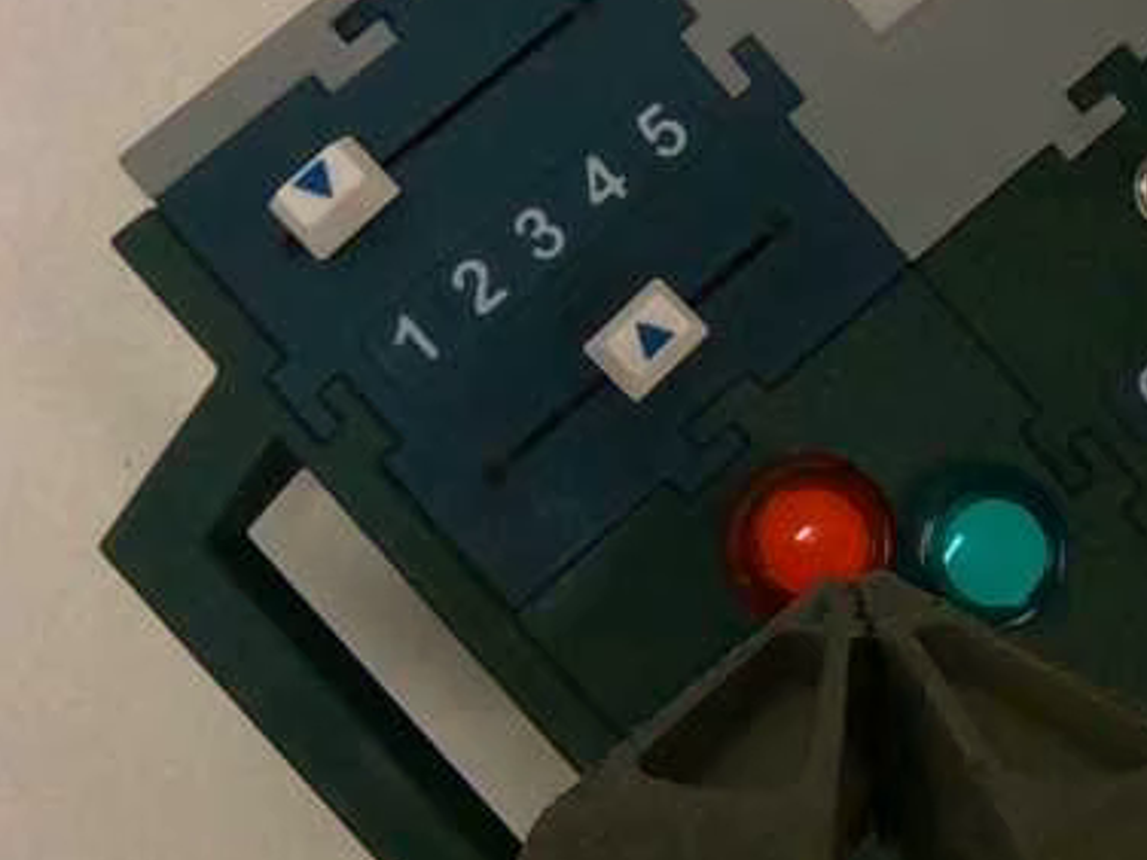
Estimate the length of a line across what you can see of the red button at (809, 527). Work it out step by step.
True size ≈ 2.9 cm
Endpoints: (732, 559), (879, 500)
Apparent size = √((879 − 732)² + (559 − 500)²) = 158 px
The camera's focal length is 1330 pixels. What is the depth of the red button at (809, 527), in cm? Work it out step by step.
Distance = focal length × true size ÷ apparent size = 1330 × 2.9 ÷ 158 = 24.4 cm
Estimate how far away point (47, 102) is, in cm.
31.8
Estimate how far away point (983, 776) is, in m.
0.088
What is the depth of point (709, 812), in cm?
8.5
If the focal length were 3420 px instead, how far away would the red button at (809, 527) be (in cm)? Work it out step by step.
Distance = focal length × true size ÷ apparent size = 3420 × 2.9 ÷ 158 = 62.8 cm
